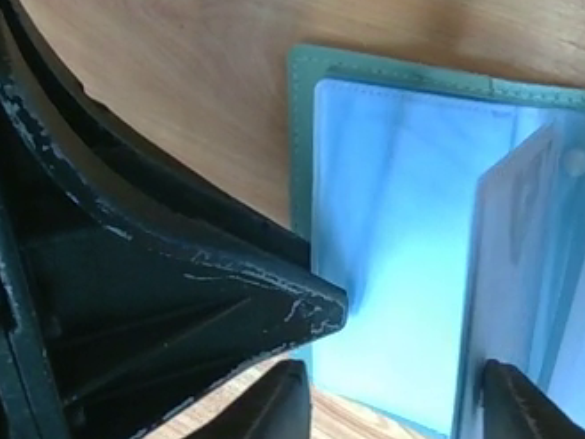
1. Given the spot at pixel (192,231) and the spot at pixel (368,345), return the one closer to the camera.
the spot at pixel (192,231)
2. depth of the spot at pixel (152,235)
15 cm
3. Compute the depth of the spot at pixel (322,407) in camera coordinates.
25 cm
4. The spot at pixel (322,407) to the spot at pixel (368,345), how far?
4 cm
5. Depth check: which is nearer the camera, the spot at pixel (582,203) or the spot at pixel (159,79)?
the spot at pixel (582,203)
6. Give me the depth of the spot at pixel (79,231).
15 cm
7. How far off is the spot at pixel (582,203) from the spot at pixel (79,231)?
11 cm
